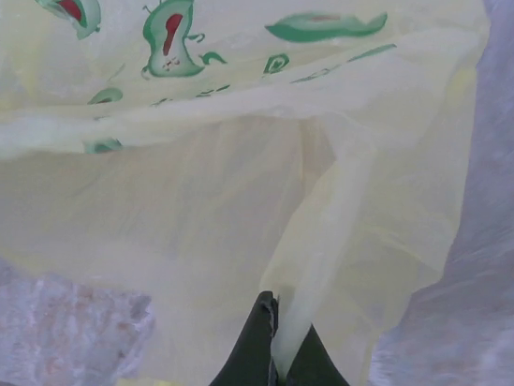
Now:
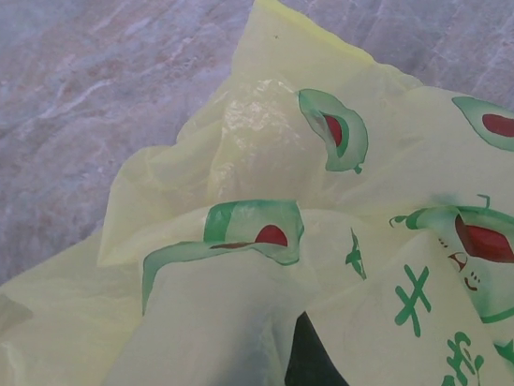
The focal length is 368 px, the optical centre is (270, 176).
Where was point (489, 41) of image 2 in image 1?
out of view
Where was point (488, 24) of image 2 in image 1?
out of view
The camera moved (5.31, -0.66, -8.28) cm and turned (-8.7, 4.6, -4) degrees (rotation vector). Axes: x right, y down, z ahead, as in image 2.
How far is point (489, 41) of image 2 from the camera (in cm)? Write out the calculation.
In image 1: out of view, so can't triangulate
Depth by eye ≈ 31.0 cm
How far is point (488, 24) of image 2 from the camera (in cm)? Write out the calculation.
In image 1: out of view, so can't triangulate
Depth by eye ≈ 31.6 cm
